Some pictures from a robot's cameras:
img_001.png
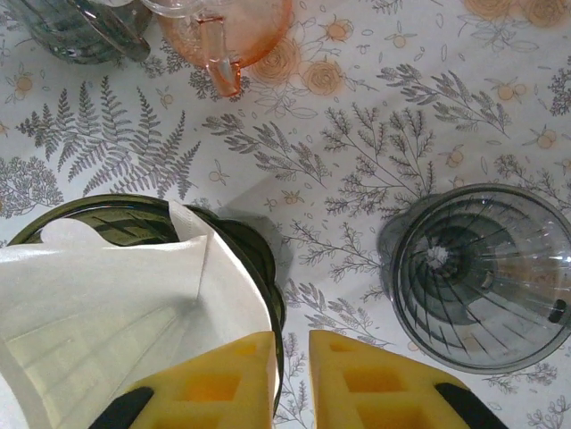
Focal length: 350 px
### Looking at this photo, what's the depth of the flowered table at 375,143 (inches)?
Looks like 10.7 inches.

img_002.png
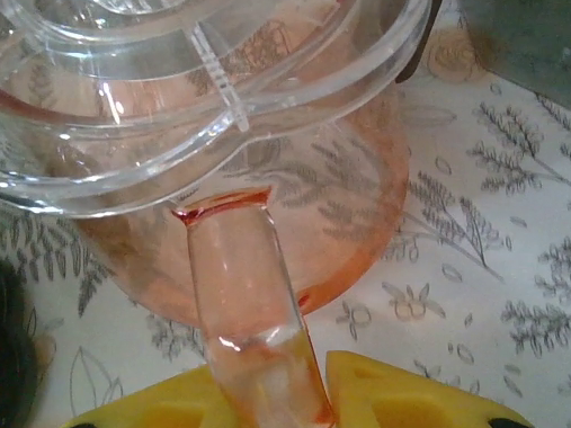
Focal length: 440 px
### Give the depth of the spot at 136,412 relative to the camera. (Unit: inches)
2.7 inches from the camera.

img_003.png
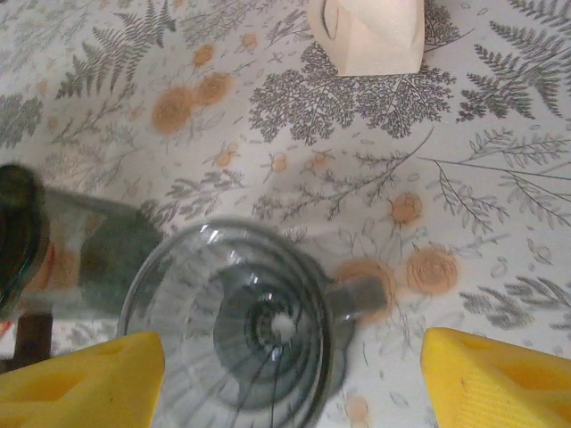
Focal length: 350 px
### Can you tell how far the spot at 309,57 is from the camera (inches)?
It's about 10.4 inches away.

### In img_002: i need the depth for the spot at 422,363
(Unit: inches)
Roughly 5.0 inches.

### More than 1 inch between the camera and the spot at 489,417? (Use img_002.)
Yes.

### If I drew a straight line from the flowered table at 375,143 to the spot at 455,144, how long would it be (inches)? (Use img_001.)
Estimated: 2.4 inches.

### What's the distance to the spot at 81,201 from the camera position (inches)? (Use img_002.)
The camera is 2.5 inches from the spot at 81,201.

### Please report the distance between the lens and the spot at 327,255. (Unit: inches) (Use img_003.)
8.8 inches, roughly.

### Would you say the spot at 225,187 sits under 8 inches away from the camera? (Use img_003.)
No.

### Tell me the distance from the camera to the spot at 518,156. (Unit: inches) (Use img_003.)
I'd estimate 7.8 inches.

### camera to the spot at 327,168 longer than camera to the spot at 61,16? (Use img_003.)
No.

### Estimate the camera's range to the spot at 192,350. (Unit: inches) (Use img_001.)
It's roughly 6.7 inches from the lens.

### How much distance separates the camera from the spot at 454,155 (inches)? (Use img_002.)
Looks like 5.9 inches.

